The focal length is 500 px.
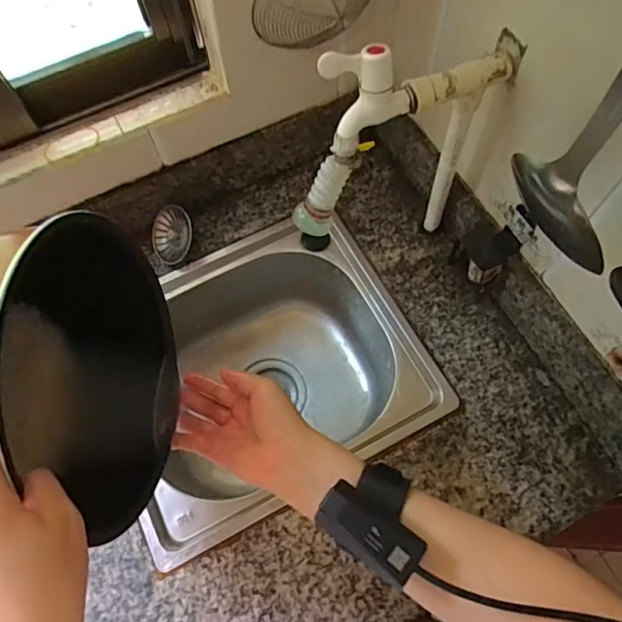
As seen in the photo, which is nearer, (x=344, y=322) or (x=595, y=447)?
(x=595, y=447)

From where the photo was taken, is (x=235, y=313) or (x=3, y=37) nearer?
(x=3, y=37)

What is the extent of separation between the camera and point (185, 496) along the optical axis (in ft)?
1.854

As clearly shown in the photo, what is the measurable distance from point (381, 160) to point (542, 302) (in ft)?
1.011

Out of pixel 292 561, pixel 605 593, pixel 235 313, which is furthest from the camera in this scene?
pixel 235 313

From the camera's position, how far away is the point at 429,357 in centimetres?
61.0

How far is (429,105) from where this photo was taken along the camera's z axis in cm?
43.9

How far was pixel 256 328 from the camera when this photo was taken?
2.664ft

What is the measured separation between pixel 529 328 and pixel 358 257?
0.228m

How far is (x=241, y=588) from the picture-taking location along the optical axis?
51.7 centimetres

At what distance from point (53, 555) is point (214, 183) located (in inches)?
20.29

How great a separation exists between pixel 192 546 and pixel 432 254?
0.454 metres

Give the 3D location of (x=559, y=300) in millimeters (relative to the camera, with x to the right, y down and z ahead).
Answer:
(271, -11, 546)

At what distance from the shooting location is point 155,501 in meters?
0.556

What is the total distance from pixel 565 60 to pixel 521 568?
0.382m

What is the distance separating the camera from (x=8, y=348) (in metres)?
0.451

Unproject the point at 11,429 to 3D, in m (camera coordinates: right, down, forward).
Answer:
(-0.261, 0.103, 0.436)

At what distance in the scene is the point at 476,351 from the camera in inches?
23.99

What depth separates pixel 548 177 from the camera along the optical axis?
307mm

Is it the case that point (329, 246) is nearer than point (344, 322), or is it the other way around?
point (329, 246)

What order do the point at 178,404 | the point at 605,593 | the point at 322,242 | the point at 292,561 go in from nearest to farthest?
the point at 605,593, the point at 178,404, the point at 292,561, the point at 322,242

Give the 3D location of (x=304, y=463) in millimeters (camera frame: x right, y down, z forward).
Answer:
(-5, 116, 381)

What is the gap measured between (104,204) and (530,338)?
54.5 cm
